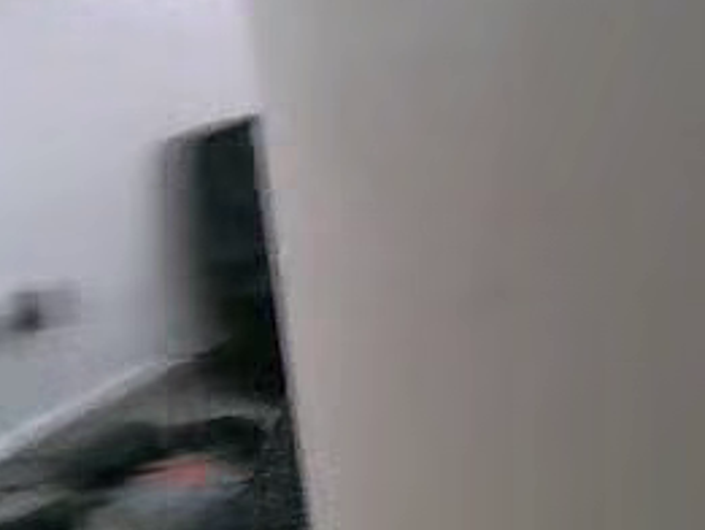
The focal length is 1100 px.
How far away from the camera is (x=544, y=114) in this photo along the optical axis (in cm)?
4.1

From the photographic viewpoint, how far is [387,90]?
44 millimetres

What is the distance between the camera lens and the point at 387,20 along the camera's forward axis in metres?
0.04

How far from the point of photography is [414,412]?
0.05 m

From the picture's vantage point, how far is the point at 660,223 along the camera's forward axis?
0.134ft

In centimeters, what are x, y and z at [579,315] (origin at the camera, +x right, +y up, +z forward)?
(0.9, -0.2, 4.3)

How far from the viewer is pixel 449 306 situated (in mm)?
45

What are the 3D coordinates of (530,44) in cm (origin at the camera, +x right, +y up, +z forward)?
(0.7, 0.8, 4.1)

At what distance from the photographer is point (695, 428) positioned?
43 mm

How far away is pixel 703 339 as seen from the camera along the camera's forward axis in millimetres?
42

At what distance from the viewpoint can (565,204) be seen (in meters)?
0.04

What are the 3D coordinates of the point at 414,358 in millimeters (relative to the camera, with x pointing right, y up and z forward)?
(3, -4, 46)

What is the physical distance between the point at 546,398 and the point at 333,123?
0.01 metres
